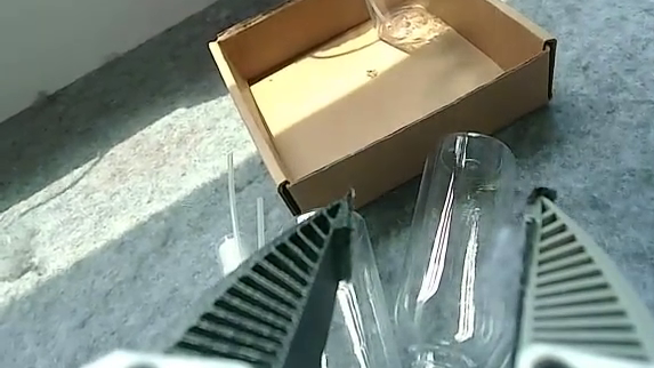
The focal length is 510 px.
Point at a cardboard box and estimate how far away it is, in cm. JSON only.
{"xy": [346, 111], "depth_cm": 31.5}
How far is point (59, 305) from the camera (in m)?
0.27
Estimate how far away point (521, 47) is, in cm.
27.4
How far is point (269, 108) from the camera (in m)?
0.34
